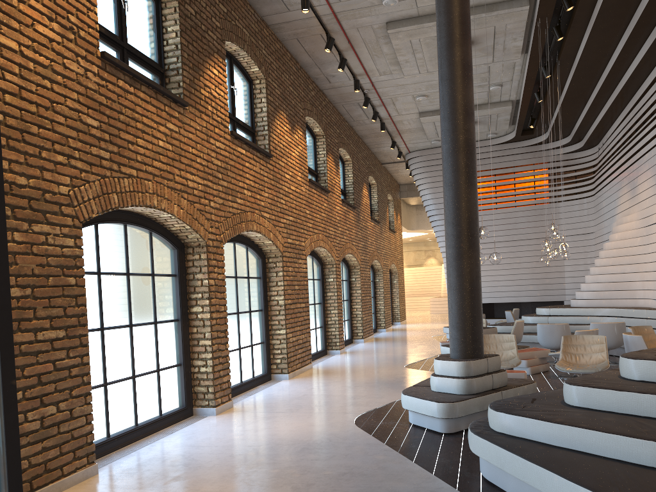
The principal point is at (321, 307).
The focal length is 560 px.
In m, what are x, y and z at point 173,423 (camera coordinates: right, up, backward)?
(-1.80, -1.41, -6.88)

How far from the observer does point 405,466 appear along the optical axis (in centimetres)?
484

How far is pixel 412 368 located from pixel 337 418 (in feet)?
14.2

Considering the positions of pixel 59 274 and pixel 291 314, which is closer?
pixel 59 274

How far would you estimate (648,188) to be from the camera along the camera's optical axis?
11.0 metres

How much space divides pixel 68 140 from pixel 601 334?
29.2 ft

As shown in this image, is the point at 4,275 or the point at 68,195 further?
the point at 68,195

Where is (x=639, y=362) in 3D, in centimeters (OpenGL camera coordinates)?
(239, -42, -425)

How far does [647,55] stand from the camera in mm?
9932

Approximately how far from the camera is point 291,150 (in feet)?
35.1

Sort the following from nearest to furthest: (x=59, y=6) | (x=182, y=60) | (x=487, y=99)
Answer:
(x=59, y=6)
(x=182, y=60)
(x=487, y=99)

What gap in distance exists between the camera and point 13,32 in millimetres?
4307

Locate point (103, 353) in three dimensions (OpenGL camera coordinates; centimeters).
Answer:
(-222, -48, -575)

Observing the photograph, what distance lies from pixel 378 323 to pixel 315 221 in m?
8.74

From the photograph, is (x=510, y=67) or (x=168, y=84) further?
(x=510, y=67)

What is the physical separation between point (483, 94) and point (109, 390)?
1170 centimetres

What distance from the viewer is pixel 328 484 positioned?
447 centimetres

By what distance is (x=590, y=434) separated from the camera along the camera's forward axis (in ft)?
12.1

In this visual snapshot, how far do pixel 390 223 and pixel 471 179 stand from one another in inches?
682

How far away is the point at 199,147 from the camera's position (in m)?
7.13

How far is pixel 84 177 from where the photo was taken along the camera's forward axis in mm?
5027

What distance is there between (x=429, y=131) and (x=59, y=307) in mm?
13739

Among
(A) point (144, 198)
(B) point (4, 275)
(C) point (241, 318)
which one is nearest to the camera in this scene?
(B) point (4, 275)
